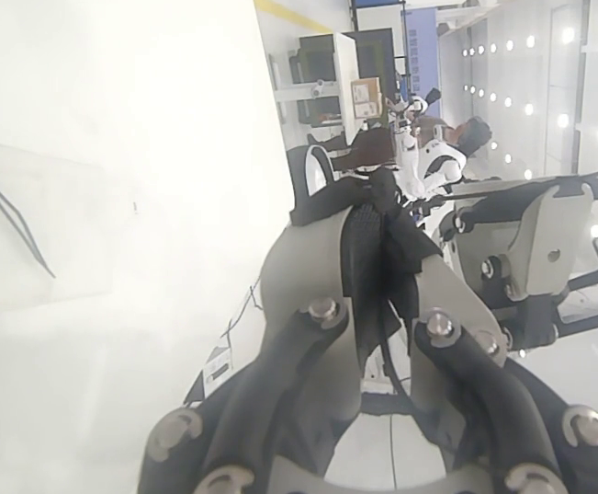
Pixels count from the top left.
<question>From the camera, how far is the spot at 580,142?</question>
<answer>484.3 centimetres.</answer>
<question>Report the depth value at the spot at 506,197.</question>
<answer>18.3 centimetres.</answer>
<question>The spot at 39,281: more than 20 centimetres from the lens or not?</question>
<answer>Yep.</answer>
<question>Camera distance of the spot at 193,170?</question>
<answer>54.9 centimetres.</answer>
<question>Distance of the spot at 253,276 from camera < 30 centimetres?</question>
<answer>Nope.</answer>
